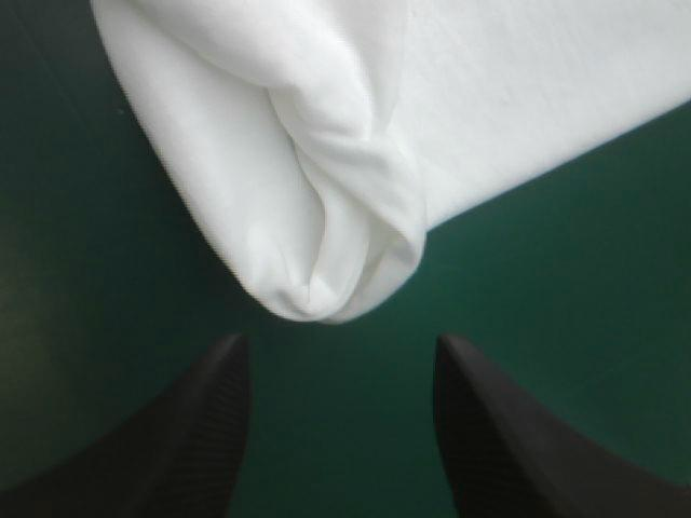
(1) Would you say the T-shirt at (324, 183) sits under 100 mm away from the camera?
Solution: nope
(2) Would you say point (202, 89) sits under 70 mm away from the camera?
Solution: nope
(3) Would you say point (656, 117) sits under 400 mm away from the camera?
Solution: yep
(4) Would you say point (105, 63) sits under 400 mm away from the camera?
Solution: yep
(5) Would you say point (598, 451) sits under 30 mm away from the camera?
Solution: nope
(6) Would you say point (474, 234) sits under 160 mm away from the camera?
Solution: nope
